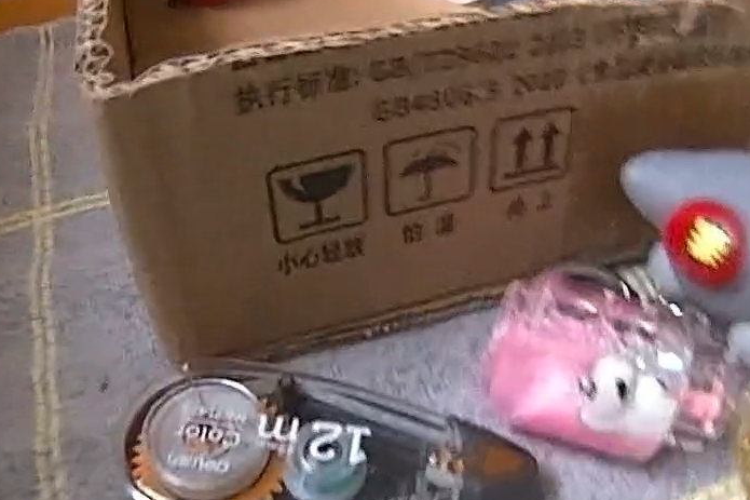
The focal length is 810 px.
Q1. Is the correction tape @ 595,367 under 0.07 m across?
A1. Yes.

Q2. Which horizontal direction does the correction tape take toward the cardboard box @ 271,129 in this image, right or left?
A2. left

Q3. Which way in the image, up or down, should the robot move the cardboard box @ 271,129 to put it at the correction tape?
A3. down

